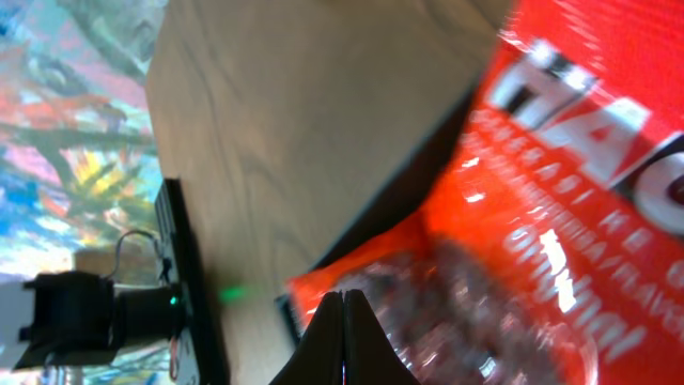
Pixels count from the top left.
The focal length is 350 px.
<question>In terms of distance to the camera, which is greater: the point at (340, 113) or the point at (657, 337)?</question>
<answer>point at (340, 113)</answer>
<question>I need to know which is nearer the camera, the point at (58, 226) or the point at (347, 86).</question>
<answer>point at (347, 86)</answer>
<question>Would you say the point at (584, 93) or the point at (83, 31) is farther from the camera?</question>
<answer>point at (83, 31)</answer>
<question>If I'm looking through this camera, how far away is the point at (550, 147)? Answer in mm. Just the number.</question>
<answer>83</answer>
<question>Can you measure the point at (657, 337) to the point at (347, 86)? Answer in mm. Just the number.</question>
<answer>229</answer>
